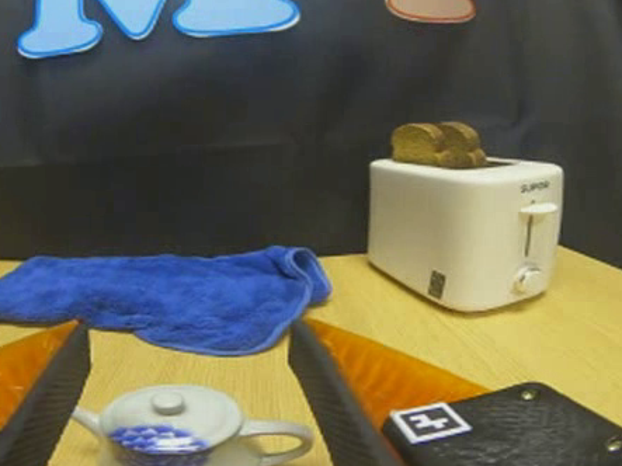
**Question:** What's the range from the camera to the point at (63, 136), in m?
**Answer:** 0.422 meters

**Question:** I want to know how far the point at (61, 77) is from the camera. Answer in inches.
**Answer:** 15.6 inches

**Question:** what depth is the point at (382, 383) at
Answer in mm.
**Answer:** 112 millimeters

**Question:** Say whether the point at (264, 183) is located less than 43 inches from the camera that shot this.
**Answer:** yes

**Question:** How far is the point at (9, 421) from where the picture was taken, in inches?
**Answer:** 2.6 inches

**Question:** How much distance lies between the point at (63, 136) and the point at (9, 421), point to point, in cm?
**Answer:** 45.4 centimeters

